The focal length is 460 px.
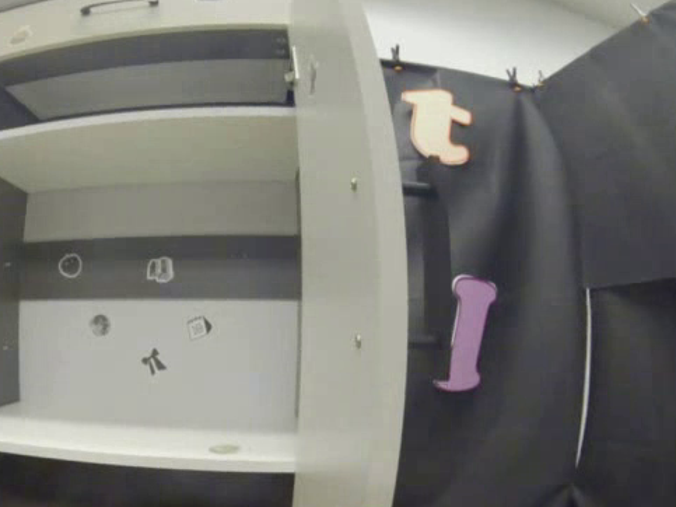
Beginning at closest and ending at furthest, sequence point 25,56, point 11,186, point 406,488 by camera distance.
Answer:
point 25,56, point 11,186, point 406,488

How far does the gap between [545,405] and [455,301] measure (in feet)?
1.143

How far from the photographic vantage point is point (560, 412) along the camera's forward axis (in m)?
0.900

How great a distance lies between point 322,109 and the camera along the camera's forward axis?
344 mm

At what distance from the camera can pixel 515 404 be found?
35.73 inches

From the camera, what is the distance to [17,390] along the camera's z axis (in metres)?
0.567

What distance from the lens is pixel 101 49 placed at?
48.5 centimetres

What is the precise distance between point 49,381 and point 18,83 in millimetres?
555

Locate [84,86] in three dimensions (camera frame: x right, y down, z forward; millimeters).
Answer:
(-353, -318, 570)

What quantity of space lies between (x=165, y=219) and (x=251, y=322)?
0.230 m

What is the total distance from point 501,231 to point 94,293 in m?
0.843

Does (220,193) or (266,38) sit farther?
(220,193)

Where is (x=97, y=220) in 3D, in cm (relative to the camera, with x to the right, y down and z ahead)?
(-38.0, -7.5, 65.0)

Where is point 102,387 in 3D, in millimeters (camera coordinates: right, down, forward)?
(-365, 232, 599)

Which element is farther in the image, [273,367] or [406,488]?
[406,488]

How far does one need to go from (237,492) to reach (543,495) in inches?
29.58

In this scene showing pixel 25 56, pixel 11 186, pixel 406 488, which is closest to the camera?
pixel 25 56

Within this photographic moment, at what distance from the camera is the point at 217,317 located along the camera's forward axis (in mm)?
651

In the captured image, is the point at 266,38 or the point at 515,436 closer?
the point at 266,38

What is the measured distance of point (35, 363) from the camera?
0.585 metres

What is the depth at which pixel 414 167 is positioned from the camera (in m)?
0.996

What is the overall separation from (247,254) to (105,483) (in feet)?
1.711

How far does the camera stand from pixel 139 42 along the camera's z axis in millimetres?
491
